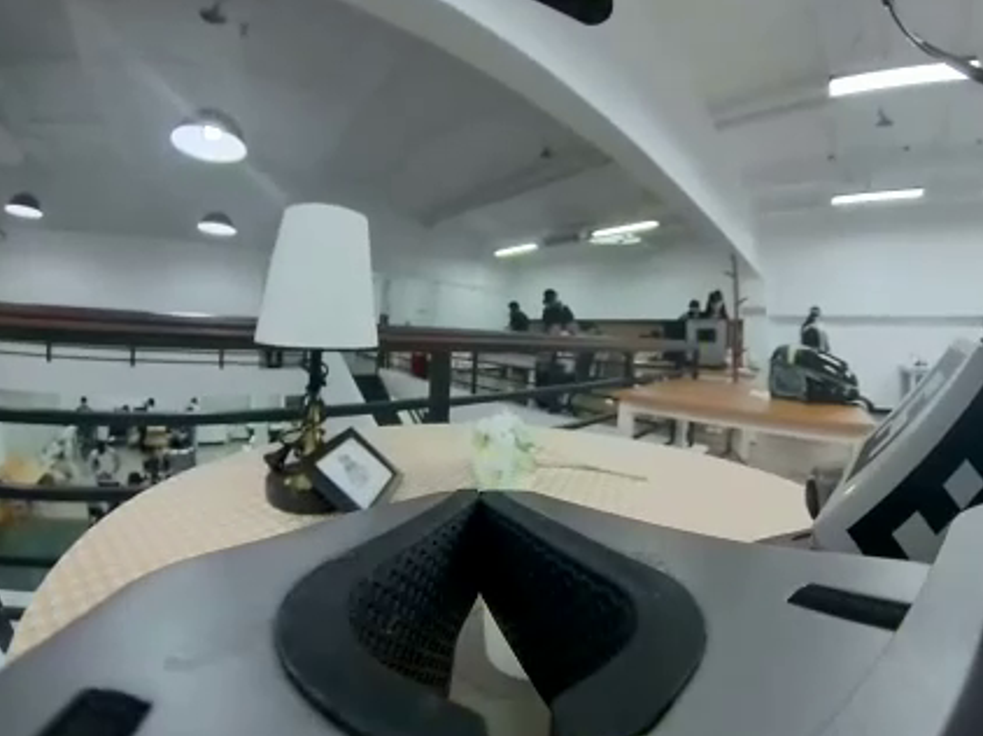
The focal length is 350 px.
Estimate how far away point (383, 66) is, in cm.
252.6
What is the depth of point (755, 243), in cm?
439.6
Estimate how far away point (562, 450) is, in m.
0.664
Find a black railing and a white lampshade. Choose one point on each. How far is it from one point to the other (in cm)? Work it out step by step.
Black railing: pixel (231, 336), depth ≈ 69.0 cm
White lampshade: pixel (317, 285), depth ≈ 37.5 cm
Difference across the image ≈ 36.2 cm
Depth difference = 69.0 - 37.5 = 31.5 cm
Straight-line distance = sqrt(difference across the image^2 + depth difference^2) = sqrt(36.2^2 + 31.5^2) = 48.0 cm
